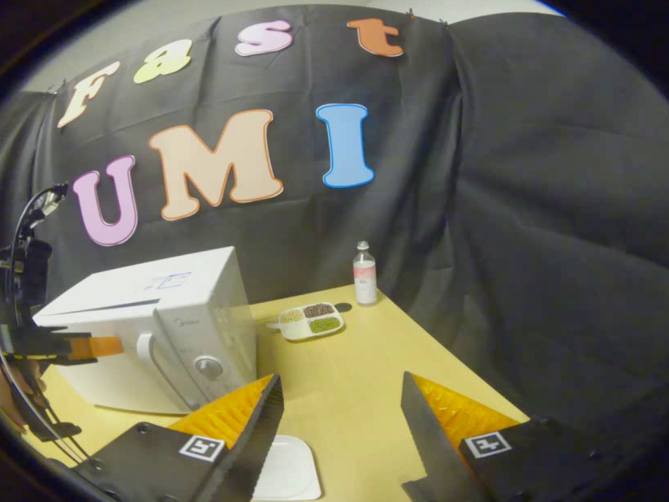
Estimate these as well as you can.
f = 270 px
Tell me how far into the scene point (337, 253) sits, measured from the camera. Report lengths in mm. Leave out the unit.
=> 816
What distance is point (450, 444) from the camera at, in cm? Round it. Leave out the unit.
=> 6
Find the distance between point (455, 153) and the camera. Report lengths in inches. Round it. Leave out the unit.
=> 32
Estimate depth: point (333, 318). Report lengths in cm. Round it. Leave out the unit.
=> 64
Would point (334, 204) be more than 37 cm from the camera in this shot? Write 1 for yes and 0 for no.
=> 1
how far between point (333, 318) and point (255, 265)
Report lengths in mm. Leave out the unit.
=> 301
